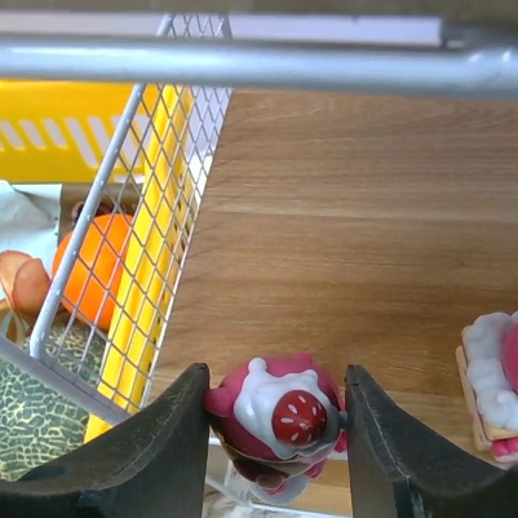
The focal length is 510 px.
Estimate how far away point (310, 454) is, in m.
0.128
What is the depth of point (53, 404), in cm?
27.7
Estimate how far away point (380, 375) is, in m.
0.185
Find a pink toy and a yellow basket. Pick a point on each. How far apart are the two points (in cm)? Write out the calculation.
Pink toy: at (278, 416), depth ≈ 12.3 cm
Yellow basket: at (17, 132), depth ≈ 33.1 cm
Gap across the image ≈ 23.1 cm
Depth gap = 33.1 - 12.3 = 20.8 cm
Total distance = √(gap across the image² + depth gap²) = √(23.1² + 20.8²) = 31.1 cm
